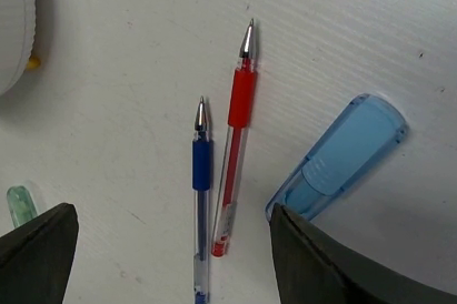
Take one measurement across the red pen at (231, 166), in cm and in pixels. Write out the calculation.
Actual size ≈ 13.6 cm
Opposite edges: (219, 255), (253, 20)
Apparent size = √((253 - 219)² + (255 - 20)²) = 237 px
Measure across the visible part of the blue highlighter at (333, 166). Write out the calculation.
Actual size ≈ 2.4 cm
Opposite edges: (314, 147), (351, 184)
Apparent size = √((351 - 314)² + (184 - 147)²) = 52 px
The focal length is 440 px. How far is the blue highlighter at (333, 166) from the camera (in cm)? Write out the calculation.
Depth = focal length · actual size / apparent size = 440 · 2.4 / 52 = 20.3 cm
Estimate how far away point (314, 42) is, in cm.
20.1
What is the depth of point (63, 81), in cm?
30.2
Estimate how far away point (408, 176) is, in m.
0.195
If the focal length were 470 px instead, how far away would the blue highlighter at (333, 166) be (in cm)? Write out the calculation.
Depth = focal length · actual size / apparent size = 470 · 2.4 / 52 = 21.7 cm
